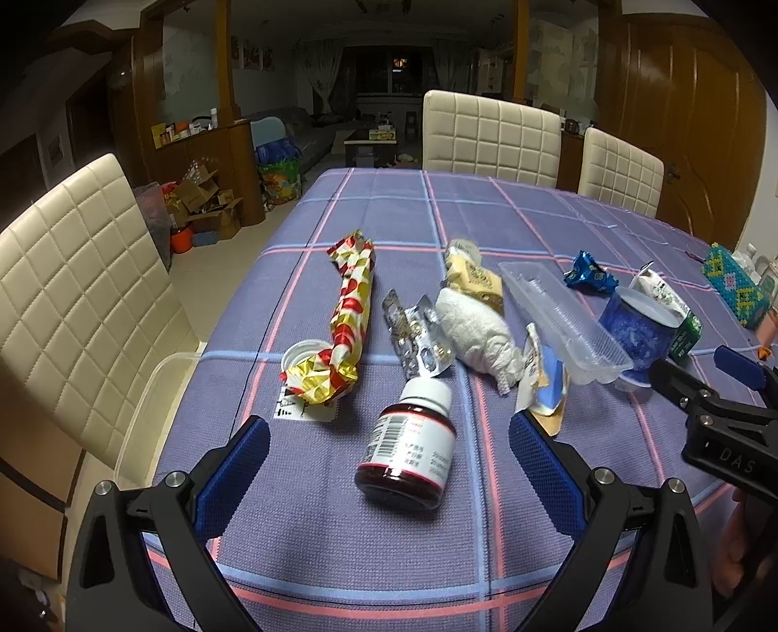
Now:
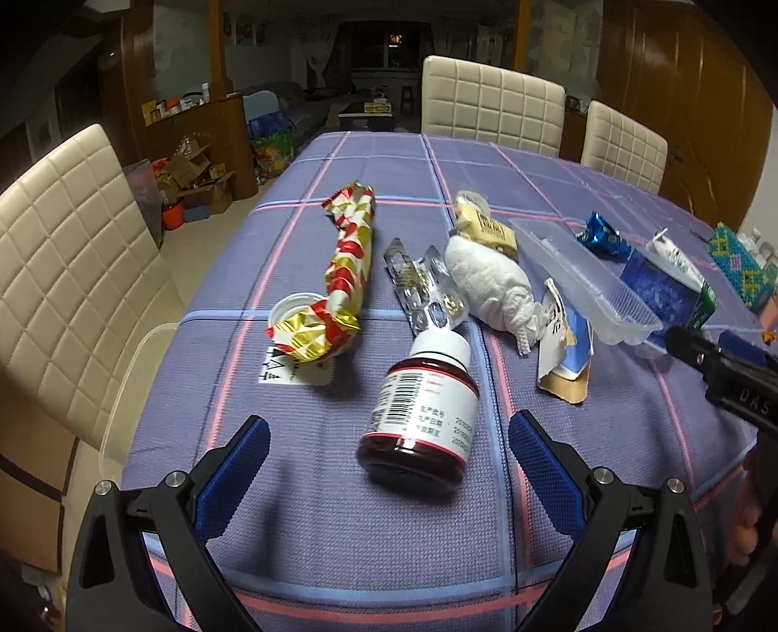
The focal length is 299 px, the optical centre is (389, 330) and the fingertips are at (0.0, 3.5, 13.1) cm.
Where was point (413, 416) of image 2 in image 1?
[398, 450]
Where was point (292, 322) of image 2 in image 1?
[302, 367]
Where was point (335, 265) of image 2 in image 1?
[338, 318]
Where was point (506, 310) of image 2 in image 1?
[487, 357]
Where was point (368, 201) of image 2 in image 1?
[368, 256]
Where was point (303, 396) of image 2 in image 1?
[311, 431]
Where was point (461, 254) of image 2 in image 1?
[449, 305]
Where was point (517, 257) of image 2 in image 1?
[502, 303]
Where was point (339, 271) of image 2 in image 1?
[341, 326]
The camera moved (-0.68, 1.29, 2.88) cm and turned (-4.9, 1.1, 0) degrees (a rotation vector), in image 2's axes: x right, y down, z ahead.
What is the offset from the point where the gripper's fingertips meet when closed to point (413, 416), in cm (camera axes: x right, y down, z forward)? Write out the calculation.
In image 1: (398, 450)
Lens distortion: small
With the camera's turn undone = (398, 450) rotated by (4.9, -1.1, 0) degrees = (392, 421)
Parallax in x = 392 − 413 = -21 px
Pixels from centre = 392 − 389 = 3 px
Depth = (focal length × move right − pixels from centre × move ahead) ÷ parallax = (299 × (-0.68) − 3 × 2.88) ÷ (-21) = (-203.32 − 8.64) ÷ (-21) = -211.96 ÷ (-21) = 10.1 cm
Right of the camera = (x − centre x) × depth ÷ focal length = (413 − 389) × 10.1 ÷ 299 = 0.8 cm
Down from the camera = (y − centre y) × depth ÷ focal length = (416 − 330) × 10.1 ÷ 299 = 2.9 cm
Offset = (right, down, depth) − fingertips = (0.8, 2.9, 10.1) − (0.0, 3.5, 13.1) = (0.8, -0.6, -3.0) cm
Between the fingers? maybe
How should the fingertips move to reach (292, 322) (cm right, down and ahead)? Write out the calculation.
In image 1: (302, 367)
Lens distortion: too large to triangulate
Depth by eye ≈ 15.2 cm
Right of the camera ≈ -5.1 cm
Down from the camera ≈ -0.4 cm
Offset = (right, down, depth) − fingertips = (-5.1, -0.4, 15.2) − (0.0, 3.5, 13.1) = (-5.1, -3.9, 2.1) cm
Between the fingers? no
